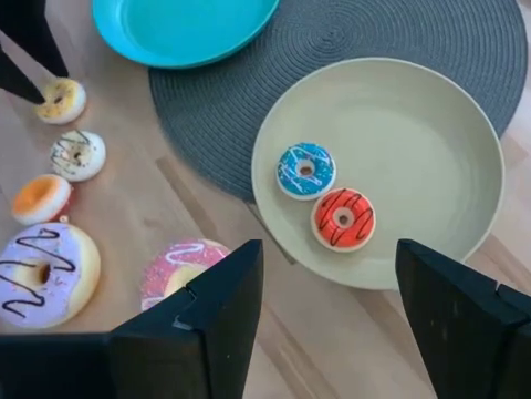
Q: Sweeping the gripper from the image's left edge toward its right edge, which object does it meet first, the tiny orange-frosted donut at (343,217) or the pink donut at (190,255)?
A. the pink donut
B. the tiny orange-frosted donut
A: A. the pink donut
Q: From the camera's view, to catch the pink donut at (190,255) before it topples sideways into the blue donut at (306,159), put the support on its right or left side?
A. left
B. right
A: B. right
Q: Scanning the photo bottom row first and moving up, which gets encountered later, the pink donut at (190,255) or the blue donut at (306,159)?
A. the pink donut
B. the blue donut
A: B. the blue donut
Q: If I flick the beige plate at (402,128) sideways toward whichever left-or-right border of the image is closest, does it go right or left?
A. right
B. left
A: A. right
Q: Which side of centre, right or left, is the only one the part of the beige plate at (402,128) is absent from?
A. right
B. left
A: B. left
